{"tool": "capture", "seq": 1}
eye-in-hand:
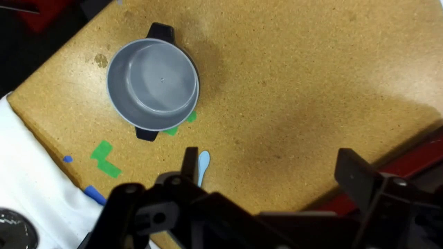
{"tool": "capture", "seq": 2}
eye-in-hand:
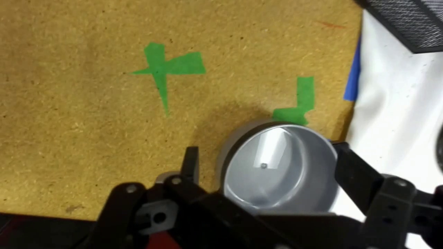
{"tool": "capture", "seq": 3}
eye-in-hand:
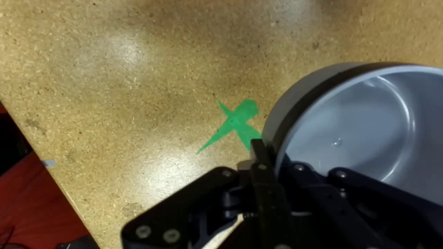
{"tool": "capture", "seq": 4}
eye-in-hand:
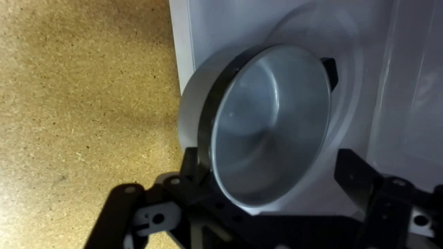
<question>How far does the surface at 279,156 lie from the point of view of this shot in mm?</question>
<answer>228</answer>
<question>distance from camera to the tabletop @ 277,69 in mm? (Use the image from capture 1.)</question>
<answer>380</answer>
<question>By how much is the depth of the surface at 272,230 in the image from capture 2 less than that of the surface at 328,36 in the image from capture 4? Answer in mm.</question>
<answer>195</answer>
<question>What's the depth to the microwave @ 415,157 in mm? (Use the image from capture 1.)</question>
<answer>376</answer>
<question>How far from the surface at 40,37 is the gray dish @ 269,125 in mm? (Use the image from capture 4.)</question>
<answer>192</answer>
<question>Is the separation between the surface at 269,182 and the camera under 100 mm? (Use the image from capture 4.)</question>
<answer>nope</answer>
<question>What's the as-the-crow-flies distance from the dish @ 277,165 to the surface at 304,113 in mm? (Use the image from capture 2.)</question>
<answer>71</answer>
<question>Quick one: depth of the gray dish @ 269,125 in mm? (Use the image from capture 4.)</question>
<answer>234</answer>
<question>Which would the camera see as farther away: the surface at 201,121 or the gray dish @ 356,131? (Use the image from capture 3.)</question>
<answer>surface at 201,121</answer>
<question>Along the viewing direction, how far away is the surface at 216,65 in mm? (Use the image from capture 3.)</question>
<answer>229</answer>
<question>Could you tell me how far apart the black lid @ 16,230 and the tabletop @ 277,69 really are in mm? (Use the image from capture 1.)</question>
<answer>552</answer>
